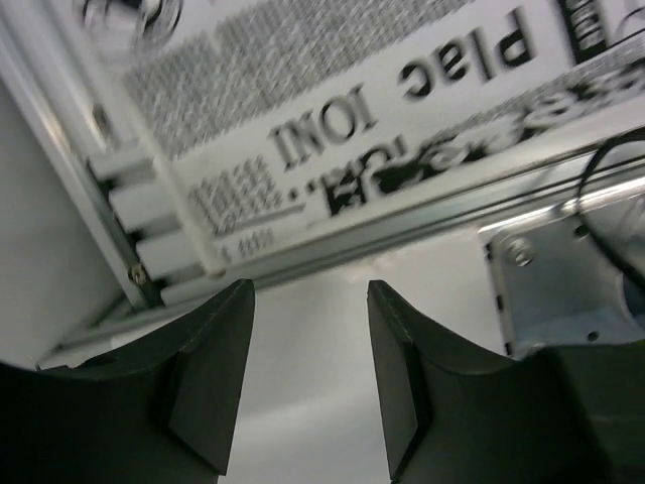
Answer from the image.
Input: Is a metal rail in the frame?
Output: yes
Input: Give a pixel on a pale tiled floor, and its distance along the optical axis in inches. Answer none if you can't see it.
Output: none
Input: The point at (71, 52) — depth?
Output: 6.7 inches
Input: Distance, the point at (379, 75) to the point at (443, 249)?
Output: 3.3 inches
